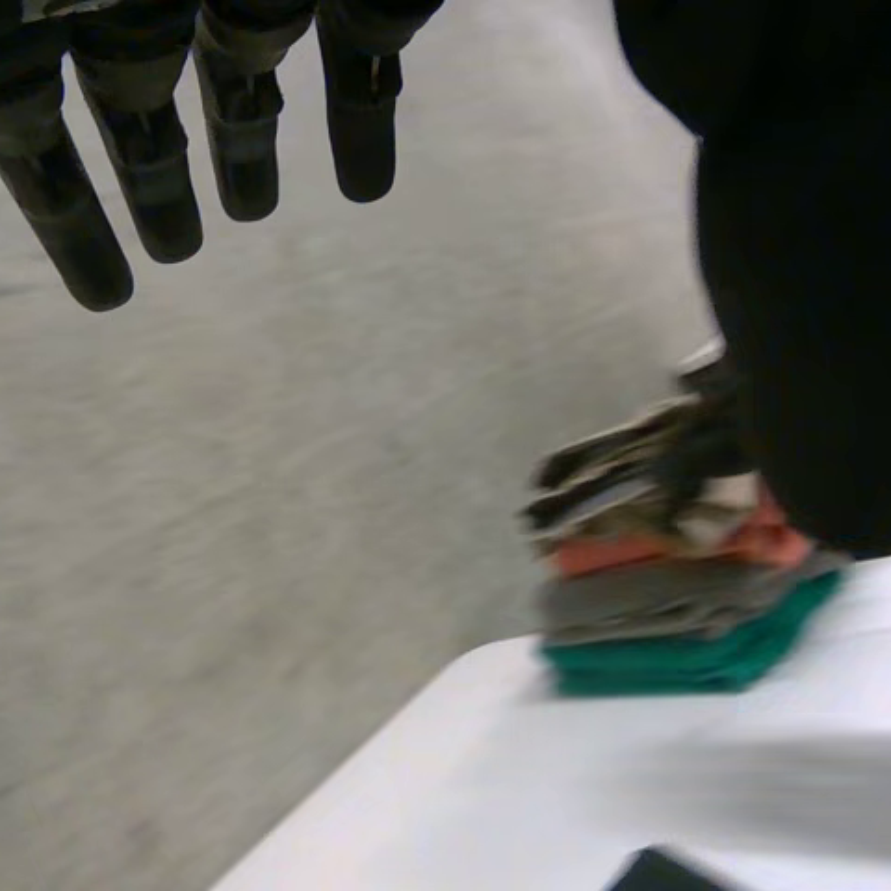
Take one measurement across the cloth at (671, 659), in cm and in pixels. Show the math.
Real size ≈ 20.3 cm
Edges: (557, 687), (802, 628)
Apparent size = √((802 - 557)² + (687 - 628)²) = 252 px
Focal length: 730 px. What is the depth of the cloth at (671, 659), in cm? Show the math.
Depth = focal length · real size / apparent size = 730 · 20.3 / 252 = 58.8 cm
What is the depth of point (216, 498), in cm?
75.8
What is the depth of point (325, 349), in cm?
93.6
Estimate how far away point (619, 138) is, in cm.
188.3
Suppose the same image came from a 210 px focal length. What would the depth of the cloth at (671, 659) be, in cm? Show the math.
Depth = focal length · real size / apparent size = 210 · 20.3 / 252 = 16.9 cm
